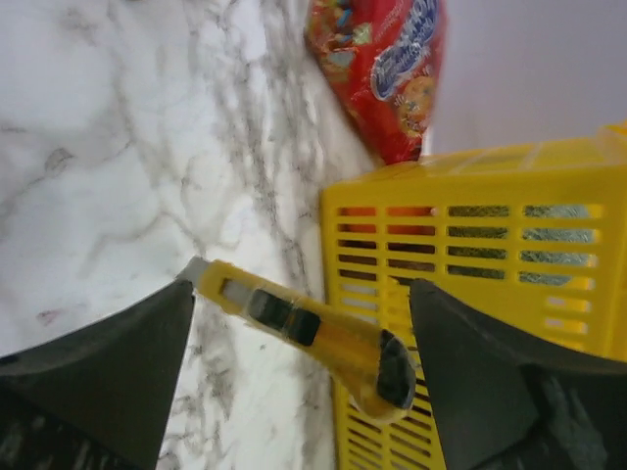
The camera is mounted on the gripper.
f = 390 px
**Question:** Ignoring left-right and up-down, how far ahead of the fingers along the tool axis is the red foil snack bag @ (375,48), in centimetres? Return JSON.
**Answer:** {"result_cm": 25.0}

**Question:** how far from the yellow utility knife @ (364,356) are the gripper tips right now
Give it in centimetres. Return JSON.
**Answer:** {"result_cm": 3.9}

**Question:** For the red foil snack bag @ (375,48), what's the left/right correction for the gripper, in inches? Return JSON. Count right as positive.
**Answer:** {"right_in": 2.3}

